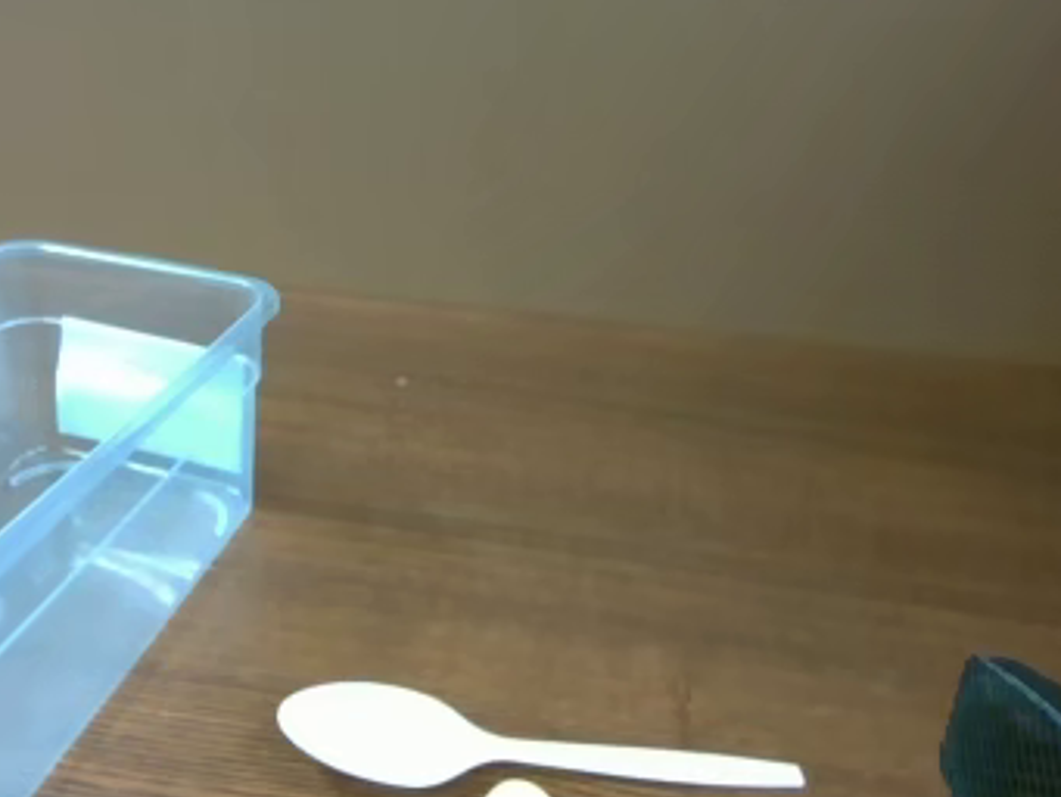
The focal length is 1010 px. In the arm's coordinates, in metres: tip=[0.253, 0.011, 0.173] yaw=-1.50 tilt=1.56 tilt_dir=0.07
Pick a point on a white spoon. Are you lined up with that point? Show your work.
White spoon: at (381, 733)
Going straight down, the gripper lands: below the image
Gap right in the image ~ -0.012 m
Gap up in the image ~ 0.157 m
Image right, in the arm's axes = (cos(yaw), sin(yaw)) = (cos(-1.50), sin(-1.50)) = (0.071, -0.997)
Image up, in the arm's axes = (-sin(yaw), cos(yaw)) = (0.997, 0.071)
Move = gap right * image right + gap up * image up = -0.012 * (0.071, -0.997) + 0.157 * (0.997, 0.071) = (0.156, 0.023) m
Goal = tip + move = (0.253, 0.011) + (0.156, 0.023) = (0.409, 0.034) m
Distance to move = sqrt(0.156**2 + 0.023**2) = 0.158 m
Lined up (within 0.02 m)? 0.158 >= 0.02, so no
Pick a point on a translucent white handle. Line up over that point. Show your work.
Translucent white handle: at (676, 767)
Going straight down, the gripper lands: below the image
Gap right in the image ~ 0.084 m
Gap up in the image ~ 0.161 m
Image right, in the arm's axes = (cos(yaw), sin(yaw)) = (cos(-1.50), sin(-1.50)) = (0.071, -0.997)
Image up, in the arm's axes = (-sin(yaw), cos(yaw)) = (0.997, 0.071)
Move = gap right * image right + gap up * image up = 0.084 * (0.071, -0.997) + 0.161 * (0.997, 0.071) = (0.166, -0.072) m
Goal = tip + move = (0.253, 0.011) + (0.166, -0.072) = (0.419, -0.061) m
Distance to move = sqrt(0.166**2 + (-0.072)**2) = 0.181 m
Lined up before moving (within 0.02 m)? 0.181 >= 0.02, so no
